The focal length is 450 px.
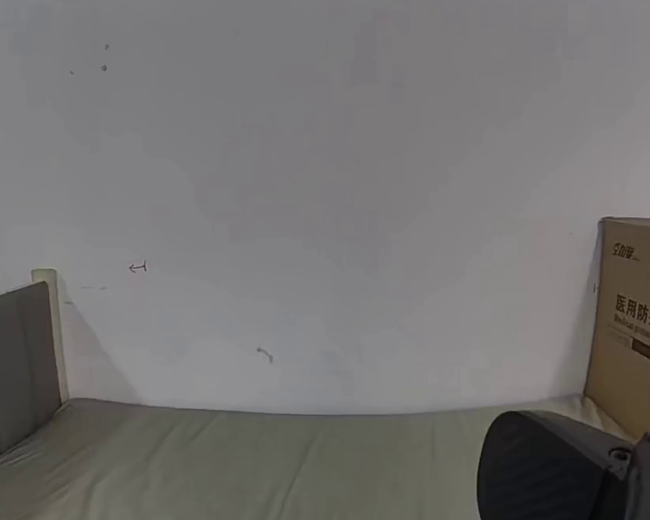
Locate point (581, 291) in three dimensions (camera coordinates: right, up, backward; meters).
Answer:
(0.725, -0.102, -1.156)

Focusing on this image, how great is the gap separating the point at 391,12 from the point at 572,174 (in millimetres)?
643

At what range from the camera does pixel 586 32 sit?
1043mm

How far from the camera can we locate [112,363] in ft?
3.738

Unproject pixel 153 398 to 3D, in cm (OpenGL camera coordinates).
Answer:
(-46.2, -39.9, -115.7)

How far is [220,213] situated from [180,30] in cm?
49.4

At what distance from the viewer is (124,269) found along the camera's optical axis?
1101 mm

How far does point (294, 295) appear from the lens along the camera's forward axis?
3.693 ft

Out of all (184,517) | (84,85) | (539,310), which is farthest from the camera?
(539,310)

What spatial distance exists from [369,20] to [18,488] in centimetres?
133.7

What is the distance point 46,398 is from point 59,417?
0.063 m

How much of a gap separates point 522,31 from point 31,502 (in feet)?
5.158

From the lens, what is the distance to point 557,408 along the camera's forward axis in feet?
3.669

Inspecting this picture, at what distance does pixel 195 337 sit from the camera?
1135 mm

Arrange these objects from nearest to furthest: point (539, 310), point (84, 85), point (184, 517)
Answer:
point (184, 517), point (84, 85), point (539, 310)

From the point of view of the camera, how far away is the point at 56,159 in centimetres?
104.6

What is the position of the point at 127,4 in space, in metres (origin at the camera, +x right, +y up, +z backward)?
(-0.512, 0.691, -0.988)

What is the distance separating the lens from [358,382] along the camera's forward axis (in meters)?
1.165

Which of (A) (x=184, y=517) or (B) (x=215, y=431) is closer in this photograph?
(A) (x=184, y=517)

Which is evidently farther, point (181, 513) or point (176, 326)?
point (176, 326)

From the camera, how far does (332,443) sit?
39.85 inches

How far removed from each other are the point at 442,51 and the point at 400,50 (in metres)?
0.111

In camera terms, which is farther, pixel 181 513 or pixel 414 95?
pixel 414 95
